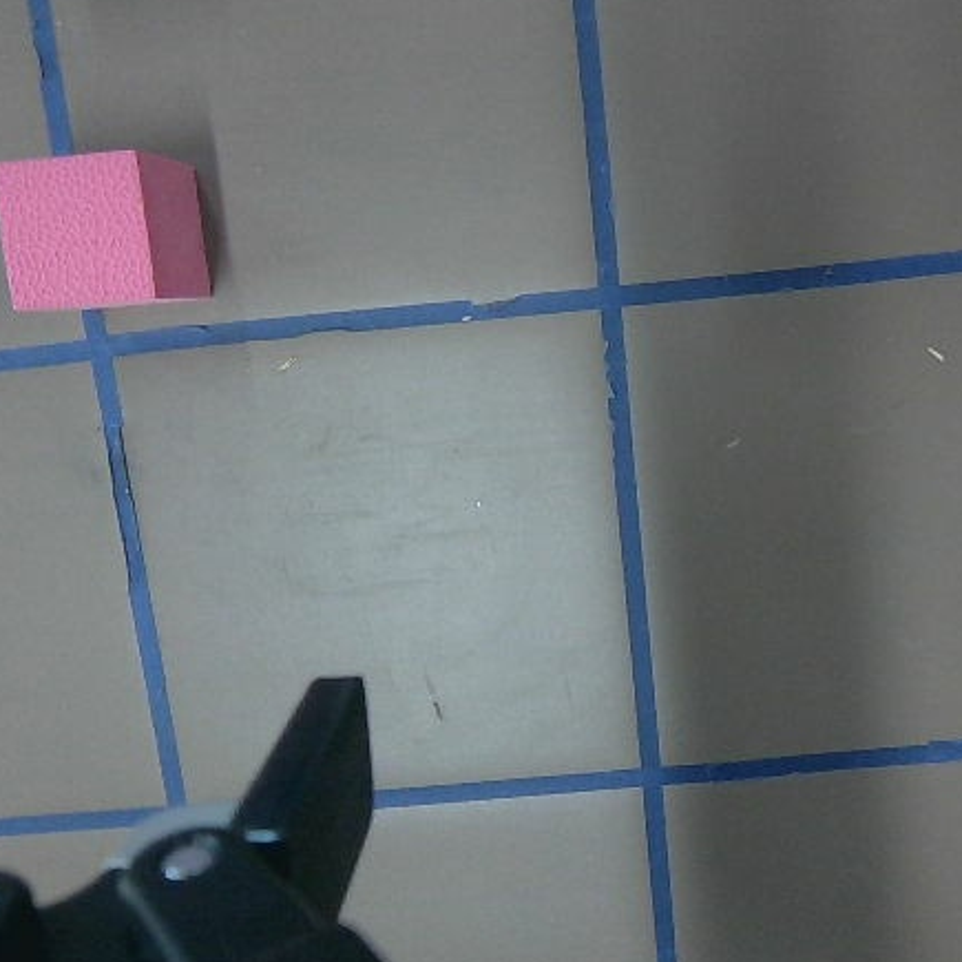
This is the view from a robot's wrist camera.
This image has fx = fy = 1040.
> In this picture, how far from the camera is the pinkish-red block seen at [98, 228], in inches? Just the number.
16.2
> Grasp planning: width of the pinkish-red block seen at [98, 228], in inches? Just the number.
3.2
